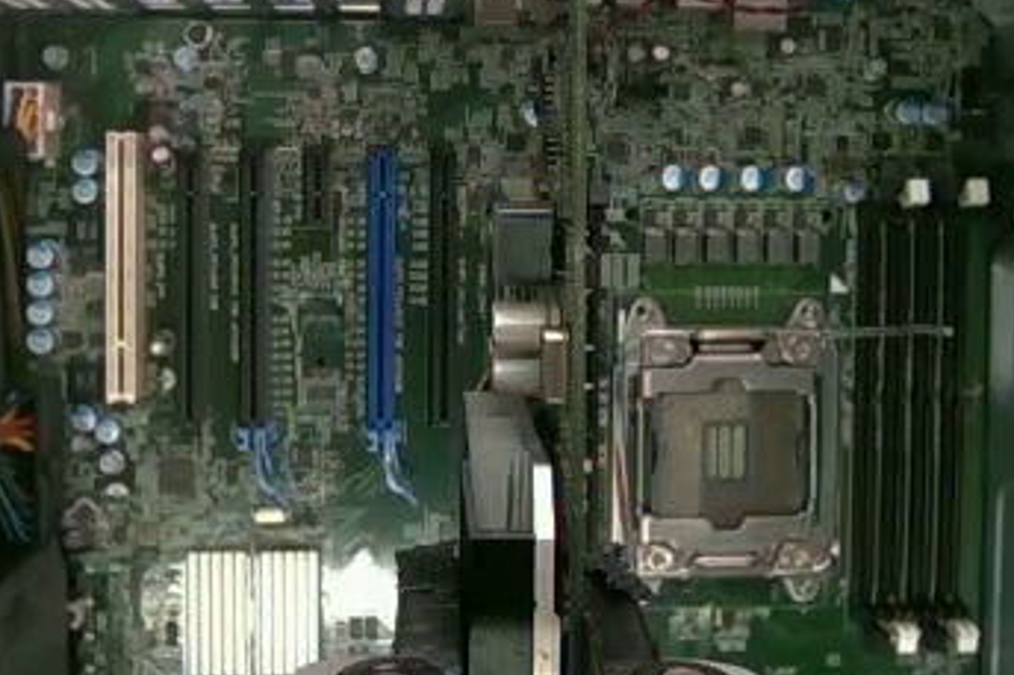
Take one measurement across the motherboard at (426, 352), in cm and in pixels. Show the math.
Real span ~ 31.2 cm
Edges: (38, 371), (977, 326)
Apparent span = sqrt((977 - 38)**2 + (371 - 326)**2) = 940 px
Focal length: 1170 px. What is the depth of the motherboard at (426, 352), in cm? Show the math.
Depth = focal length * real span / apparent span = 1170 * 31.2 / 940 = 38.8 cm
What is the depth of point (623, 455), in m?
0.39
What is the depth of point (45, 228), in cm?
37.5
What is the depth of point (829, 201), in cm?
39.0
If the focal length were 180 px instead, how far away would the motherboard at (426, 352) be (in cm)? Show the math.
Depth = focal length * real span / apparent span = 180 * 31.2 / 940 = 6.0 cm
